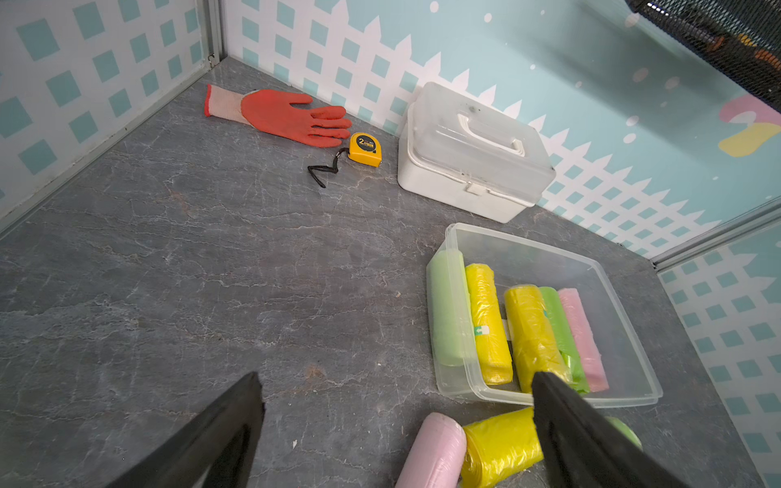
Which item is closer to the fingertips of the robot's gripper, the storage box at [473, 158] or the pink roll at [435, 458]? the pink roll
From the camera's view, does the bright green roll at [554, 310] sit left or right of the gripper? right
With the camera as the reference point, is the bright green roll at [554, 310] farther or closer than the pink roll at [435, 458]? farther
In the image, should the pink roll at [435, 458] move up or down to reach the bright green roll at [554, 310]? up
